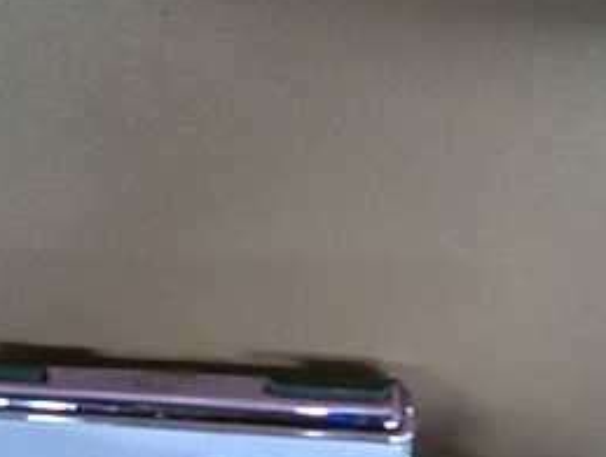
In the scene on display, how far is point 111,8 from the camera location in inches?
4.62

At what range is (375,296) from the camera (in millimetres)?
132

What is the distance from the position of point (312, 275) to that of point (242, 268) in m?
0.010

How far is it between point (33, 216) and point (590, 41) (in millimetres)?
80

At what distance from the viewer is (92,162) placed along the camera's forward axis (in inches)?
4.99

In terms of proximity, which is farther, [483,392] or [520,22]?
[483,392]

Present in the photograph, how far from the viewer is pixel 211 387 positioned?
134 millimetres

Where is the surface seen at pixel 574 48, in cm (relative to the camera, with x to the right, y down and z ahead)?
(3.4, -2.2, 11.5)

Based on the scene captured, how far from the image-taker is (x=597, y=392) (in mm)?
135

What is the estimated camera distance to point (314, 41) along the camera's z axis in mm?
117

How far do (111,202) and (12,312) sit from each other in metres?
0.026

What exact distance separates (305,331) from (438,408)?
24 millimetres

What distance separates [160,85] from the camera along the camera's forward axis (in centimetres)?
12.1

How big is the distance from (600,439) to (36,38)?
10.0 centimetres

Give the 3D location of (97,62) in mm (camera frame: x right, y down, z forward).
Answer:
(-28, -22, 121)

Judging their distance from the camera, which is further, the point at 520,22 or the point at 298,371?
the point at 298,371

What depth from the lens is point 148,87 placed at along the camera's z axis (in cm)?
12.2

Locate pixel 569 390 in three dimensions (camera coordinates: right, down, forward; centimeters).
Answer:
(3.9, 2.4, 13.5)

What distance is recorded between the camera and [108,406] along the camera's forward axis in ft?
0.428
